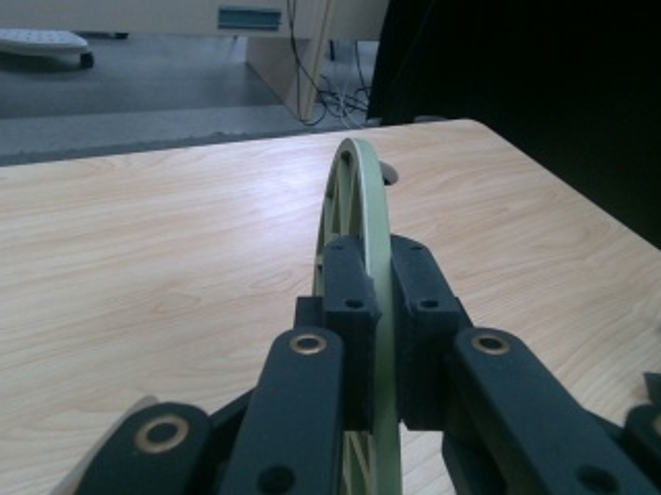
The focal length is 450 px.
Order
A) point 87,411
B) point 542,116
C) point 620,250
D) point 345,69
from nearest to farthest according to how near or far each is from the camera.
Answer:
point 87,411
point 620,250
point 542,116
point 345,69

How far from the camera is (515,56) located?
1.165 metres

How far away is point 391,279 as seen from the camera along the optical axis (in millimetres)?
95

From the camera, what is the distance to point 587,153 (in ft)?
3.331

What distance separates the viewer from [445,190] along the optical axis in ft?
1.607

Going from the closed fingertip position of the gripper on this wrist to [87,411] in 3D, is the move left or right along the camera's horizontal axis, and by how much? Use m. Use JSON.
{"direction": "left", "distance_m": 0.140}

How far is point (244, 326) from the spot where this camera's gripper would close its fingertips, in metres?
0.205

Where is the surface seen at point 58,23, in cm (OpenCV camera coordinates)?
(-74.8, -61.8, 121.9)

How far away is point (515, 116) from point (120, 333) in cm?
117.5

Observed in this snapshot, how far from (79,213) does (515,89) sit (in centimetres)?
114.5

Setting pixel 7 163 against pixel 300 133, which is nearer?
pixel 7 163

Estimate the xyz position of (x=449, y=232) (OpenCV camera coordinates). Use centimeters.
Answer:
(11.5, -1.5, 43.5)

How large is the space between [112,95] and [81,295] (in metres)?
1.550

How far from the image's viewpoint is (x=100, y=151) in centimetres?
133.8

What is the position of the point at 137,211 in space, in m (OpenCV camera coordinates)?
(-0.156, -0.029, 0.361)

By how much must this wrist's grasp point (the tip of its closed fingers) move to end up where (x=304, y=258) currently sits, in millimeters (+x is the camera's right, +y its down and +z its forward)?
(-29, 2, 250)

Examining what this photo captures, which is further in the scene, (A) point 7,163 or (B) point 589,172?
(A) point 7,163

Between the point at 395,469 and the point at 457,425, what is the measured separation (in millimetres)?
15

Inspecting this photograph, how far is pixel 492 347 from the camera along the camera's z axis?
7.3 cm

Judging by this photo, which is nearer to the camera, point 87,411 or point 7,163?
point 87,411

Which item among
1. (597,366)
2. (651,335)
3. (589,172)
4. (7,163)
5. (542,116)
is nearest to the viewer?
(597,366)

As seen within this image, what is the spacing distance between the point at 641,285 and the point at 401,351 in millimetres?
461

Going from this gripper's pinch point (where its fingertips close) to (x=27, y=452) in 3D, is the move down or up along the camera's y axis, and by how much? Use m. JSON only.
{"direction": "down", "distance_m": 0.094}

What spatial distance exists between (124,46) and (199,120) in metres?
0.677

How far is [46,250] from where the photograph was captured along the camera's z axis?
0.312 metres

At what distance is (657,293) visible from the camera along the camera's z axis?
0.436 m

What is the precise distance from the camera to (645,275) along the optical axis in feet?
1.494
